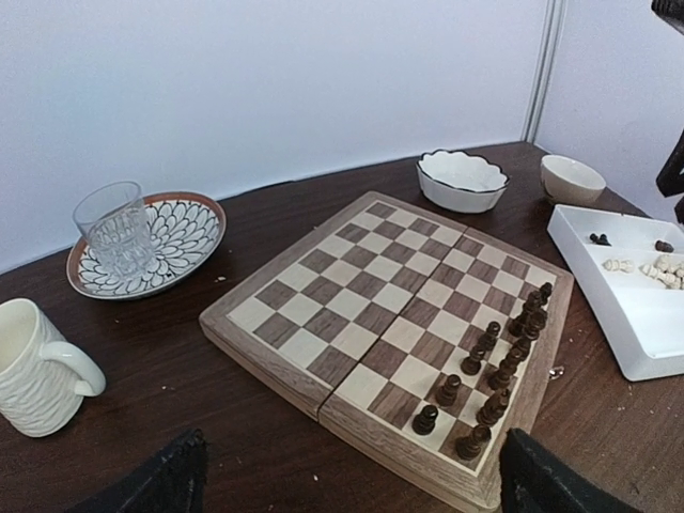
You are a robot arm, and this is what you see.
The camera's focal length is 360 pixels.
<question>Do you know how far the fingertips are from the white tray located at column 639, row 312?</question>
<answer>~0.434 meters</answer>
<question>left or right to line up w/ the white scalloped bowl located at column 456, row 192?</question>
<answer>right</answer>
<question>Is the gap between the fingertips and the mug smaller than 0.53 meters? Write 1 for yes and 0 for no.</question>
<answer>1</answer>
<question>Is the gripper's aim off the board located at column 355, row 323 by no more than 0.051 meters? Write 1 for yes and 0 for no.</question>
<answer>0</answer>
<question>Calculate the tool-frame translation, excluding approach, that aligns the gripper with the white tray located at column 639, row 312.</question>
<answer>0.351 meters to the right and 0.106 meters down</answer>
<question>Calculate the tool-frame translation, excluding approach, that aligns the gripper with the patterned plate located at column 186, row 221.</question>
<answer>0.223 meters to the left and 0.039 meters down</answer>
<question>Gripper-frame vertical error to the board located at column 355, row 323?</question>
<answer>0.084 meters down</answer>
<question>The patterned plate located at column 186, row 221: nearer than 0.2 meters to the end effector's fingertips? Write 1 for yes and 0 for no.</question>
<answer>0</answer>
